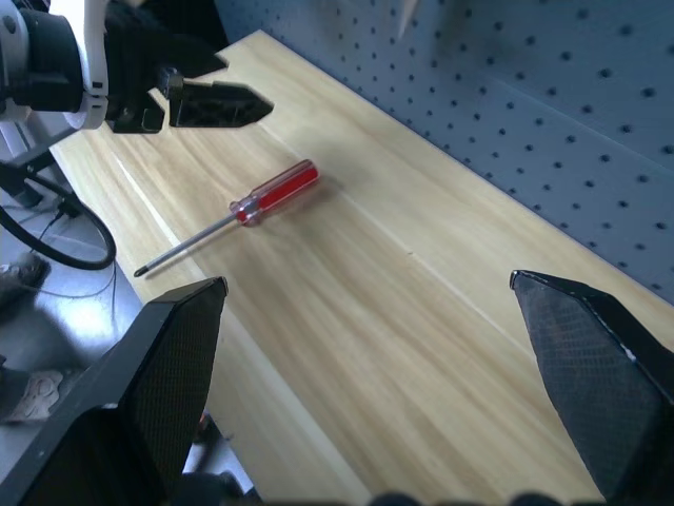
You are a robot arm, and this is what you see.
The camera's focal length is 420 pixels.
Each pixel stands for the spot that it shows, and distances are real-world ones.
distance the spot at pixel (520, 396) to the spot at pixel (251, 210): 25 centimeters.
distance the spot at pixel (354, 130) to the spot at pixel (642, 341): 36 centimeters.
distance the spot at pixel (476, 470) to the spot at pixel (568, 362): 21 centimeters.
